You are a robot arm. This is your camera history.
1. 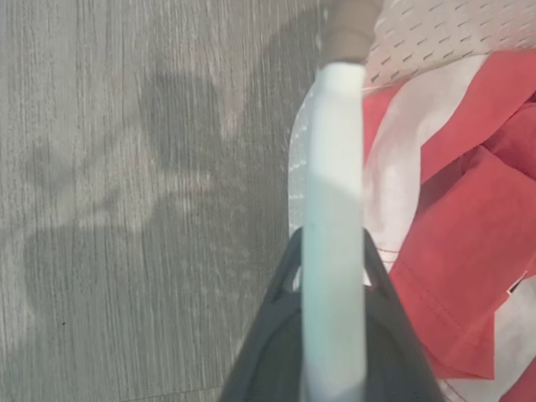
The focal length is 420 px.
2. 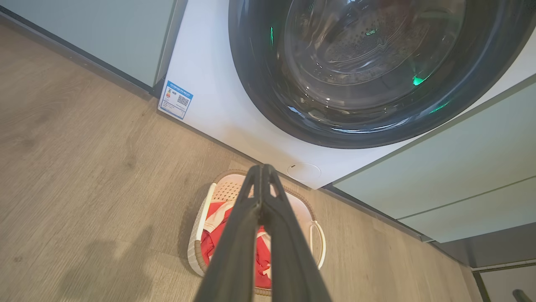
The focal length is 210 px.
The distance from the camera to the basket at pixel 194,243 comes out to 35.3 cm.
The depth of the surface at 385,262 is 83.0 cm.
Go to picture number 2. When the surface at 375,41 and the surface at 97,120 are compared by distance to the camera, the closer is the surface at 375,41.
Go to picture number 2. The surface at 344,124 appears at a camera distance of 47.3 cm.
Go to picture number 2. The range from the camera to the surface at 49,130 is 43.7 cm.
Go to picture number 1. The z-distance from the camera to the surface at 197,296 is 23.7 cm.
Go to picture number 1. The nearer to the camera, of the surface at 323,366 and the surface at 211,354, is the surface at 323,366.
